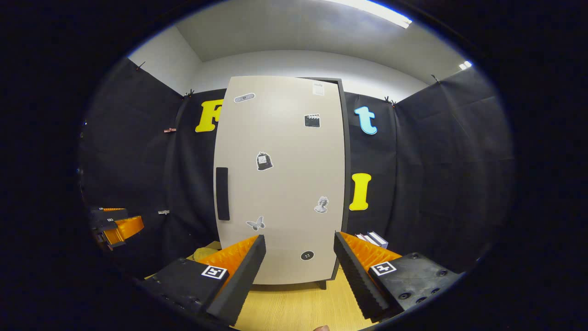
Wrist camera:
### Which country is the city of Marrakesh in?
Morocco

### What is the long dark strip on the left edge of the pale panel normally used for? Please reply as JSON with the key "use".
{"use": "pulling the door open and closed"}

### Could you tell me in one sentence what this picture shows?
A fisheye view from a robot or hand-held gripper shows a pale cabinet decorated with stickers, standing in front of black curtains with colourful letters on them.

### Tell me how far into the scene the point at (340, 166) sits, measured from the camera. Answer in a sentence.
Seen from the camera, the point at (340, 166) lies at a depth of 391 millimetres.

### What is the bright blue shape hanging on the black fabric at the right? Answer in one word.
Letter

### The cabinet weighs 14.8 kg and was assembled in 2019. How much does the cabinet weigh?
14.8 kg

